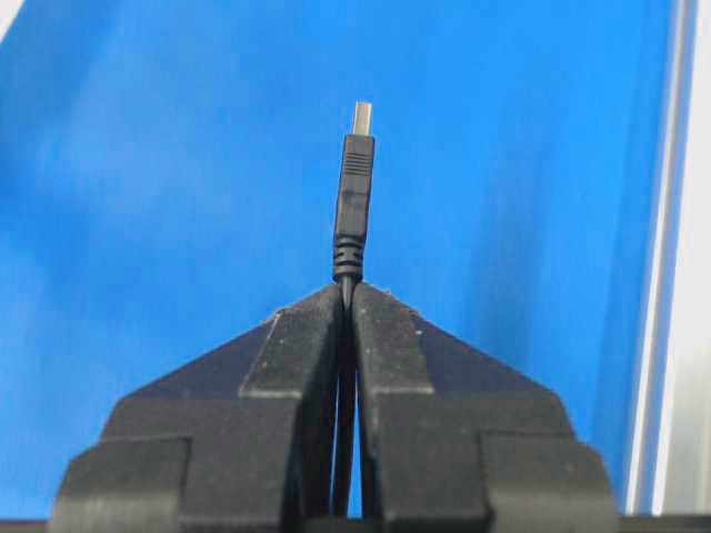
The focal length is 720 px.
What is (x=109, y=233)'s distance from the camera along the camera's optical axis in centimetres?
24.6

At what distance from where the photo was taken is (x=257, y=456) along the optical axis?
7.0 centimetres

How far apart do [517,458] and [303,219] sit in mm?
180

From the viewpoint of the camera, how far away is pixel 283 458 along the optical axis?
69mm

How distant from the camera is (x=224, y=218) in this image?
9.68 inches

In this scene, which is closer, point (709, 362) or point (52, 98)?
point (709, 362)

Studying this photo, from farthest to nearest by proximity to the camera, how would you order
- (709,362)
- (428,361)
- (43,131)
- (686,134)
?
(43,131) → (686,134) → (709,362) → (428,361)

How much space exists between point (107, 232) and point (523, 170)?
14.4cm

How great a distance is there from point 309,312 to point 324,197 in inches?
4.84

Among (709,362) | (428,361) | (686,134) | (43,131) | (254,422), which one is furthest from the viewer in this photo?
(43,131)

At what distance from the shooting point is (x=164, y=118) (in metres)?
0.27

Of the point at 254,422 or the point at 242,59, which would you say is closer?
the point at 254,422

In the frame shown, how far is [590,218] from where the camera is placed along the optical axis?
0.24m

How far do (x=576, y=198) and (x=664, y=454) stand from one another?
9.4 cm

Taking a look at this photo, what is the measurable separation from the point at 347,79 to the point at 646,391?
0.15m

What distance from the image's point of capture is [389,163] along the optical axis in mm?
252

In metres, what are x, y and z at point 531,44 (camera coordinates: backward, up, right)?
(-0.269, 0.087, 0.067)

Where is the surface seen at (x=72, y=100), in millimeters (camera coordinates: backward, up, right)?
(-271, 66, -104)

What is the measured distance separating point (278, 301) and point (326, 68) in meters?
0.09

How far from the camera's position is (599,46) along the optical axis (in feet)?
0.88

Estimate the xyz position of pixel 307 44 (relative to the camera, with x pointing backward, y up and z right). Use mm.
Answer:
(-275, 88, -17)

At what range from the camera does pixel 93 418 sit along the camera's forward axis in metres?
0.22

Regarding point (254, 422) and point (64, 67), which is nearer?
point (254, 422)
